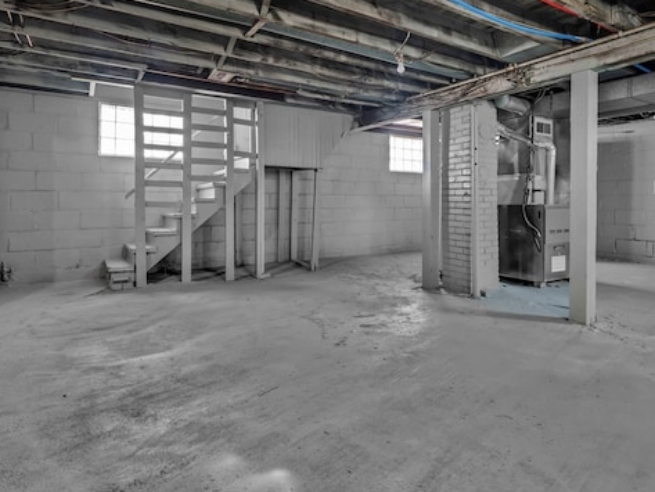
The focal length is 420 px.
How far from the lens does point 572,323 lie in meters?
3.53

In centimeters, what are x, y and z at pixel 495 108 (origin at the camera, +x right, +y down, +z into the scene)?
(196, -160, 478)

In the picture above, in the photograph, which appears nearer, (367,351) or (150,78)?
(367,351)

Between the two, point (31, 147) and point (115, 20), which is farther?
point (31, 147)

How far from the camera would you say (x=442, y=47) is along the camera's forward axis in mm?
3770

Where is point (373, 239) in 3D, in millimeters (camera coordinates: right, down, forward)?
(890, -140, 8043)

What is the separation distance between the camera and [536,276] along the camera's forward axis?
16.5ft

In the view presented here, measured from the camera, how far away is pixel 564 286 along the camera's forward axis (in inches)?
201

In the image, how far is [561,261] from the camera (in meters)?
5.20

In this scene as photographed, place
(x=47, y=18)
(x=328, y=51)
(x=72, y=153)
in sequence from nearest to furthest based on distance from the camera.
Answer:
(x=47, y=18)
(x=328, y=51)
(x=72, y=153)

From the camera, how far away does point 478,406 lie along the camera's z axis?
7.03ft

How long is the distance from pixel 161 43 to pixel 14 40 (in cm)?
118

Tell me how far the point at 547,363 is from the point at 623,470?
1.14 metres

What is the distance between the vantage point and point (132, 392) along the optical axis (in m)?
2.41

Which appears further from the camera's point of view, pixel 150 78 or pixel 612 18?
pixel 150 78

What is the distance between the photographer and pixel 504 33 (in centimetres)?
360

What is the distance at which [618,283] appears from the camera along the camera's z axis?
5.18 m

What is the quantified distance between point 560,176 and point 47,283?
681 cm

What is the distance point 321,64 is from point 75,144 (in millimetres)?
3346

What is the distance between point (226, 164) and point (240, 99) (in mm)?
879

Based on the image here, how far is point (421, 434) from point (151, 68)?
14.3 ft

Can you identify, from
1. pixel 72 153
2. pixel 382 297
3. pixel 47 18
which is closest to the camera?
pixel 47 18

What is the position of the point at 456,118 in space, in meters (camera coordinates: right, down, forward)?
(1.50, -1.48, 4.78)
